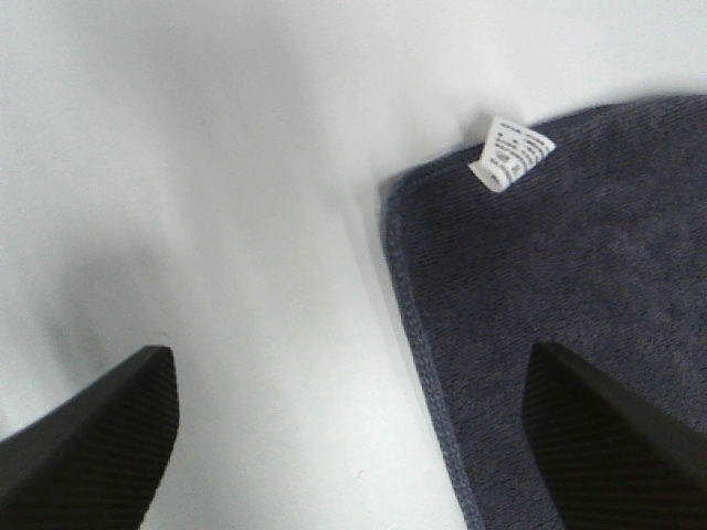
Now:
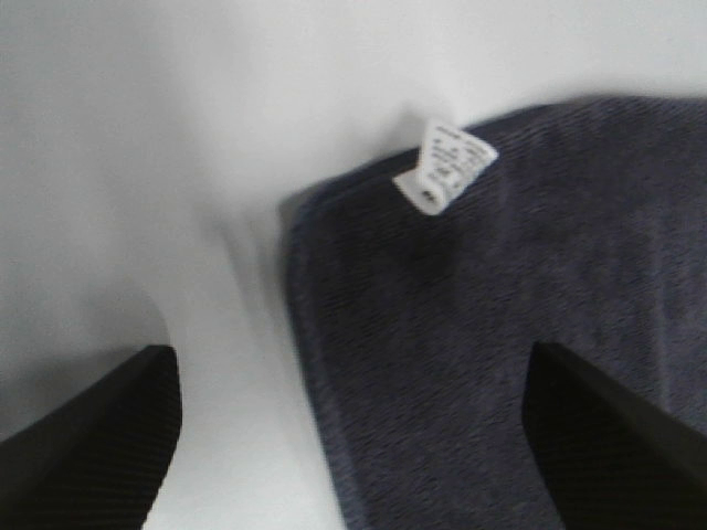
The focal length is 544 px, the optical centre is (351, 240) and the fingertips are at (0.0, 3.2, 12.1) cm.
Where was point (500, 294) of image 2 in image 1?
[571, 266]
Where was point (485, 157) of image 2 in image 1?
[542, 147]
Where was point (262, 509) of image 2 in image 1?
[372, 412]
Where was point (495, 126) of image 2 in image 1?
[559, 122]
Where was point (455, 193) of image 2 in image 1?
[515, 175]
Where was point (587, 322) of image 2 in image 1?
[660, 298]
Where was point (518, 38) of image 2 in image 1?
[582, 49]
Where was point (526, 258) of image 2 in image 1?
[595, 236]
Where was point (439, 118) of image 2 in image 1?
[504, 117]
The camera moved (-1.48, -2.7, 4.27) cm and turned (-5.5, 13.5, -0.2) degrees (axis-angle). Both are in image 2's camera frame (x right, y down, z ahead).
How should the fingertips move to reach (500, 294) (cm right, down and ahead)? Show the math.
Same point in image 1: (571, 266)
Lens distortion: small
With the camera's turn undone = (571, 266) rotated by (5.5, -13.5, 0.2) degrees = (432, 214)
Shift in y = 214 - 294 = -80 px
Pixels from centre = 214 - 240 = -26 px
Depth = (focal length * move down - pixels from centre * move ahead) / shift = (544 * (-2.7) - (-26) * 4.27) / (-80) = (-1468.8 - (-111.02)) / (-80) = -1357.78 / (-80) = 17.0 cm
Right of the camera = (x - centre x) * depth / focal length = (500 - 351) * 17.0 / 544 = 4.7 cm
Down from the camera = (y - centre y) * depth / focal length = (294 - 240) * 17.0 / 544 = 1.7 cm
From the fingertips = (right, down, depth) - fingertips = (4.7, 1.7, 17.0) - (0.0, 3.2, 12.1) = (4.7, -1.5, 4.9) cm
Would closing now pinch that exact spot? no
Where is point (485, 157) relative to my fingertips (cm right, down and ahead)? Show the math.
Same point in image 1: (542, 147)
Lens distortion: small
With the camera's turn undone = (542, 147) rotated by (5.5, -13.5, 0.2) degrees = (409, 99)
Shift in x = 409 - 485 = -76 px
Pixels from centre = 409 - 351 = 58 px
Depth = (focal length * move right - pixels from centre * move ahead) / shift = (544 * (-1.48) - 58 * 4.27) / (-76) = (-805.12 - 247.66) / (-76) = -1052.78 / (-76) = 13.9 cm
Right of the camera = (x - centre x) * depth / focal length = (485 - 351) * 13.9 / 544 = 3.4 cm
Down from the camera = (y - centre y) * depth / focal length = (157 - 240) * 13.9 / 544 = -2.1 cm
From the fingertips = (right, down, depth) - fingertips = (3.4, -2.1, 13.9) - (0.0, 3.2, 12.1) = (3.4, -5.3, 1.8) cm
Would closing now pinch that exact spot? no
